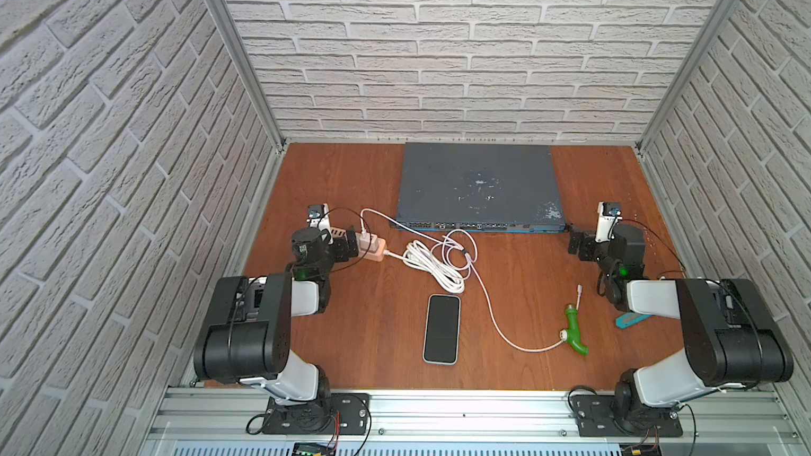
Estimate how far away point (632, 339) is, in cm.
85.6
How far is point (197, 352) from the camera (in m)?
0.45
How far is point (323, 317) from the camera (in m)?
0.88
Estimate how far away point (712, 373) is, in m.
0.46
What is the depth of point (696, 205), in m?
1.02
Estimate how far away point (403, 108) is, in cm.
116.5
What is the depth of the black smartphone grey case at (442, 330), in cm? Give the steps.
Edge pixels: (441, 365), (443, 294)
True size ≈ 15.0 cm
Size in the image = √((443 - 441)² + (365 - 294)²) = 71 px
Focal length ≈ 380 px
Distance = focal length · true size / size in the image = 380 · 15.0 / 71 = 80.3 cm
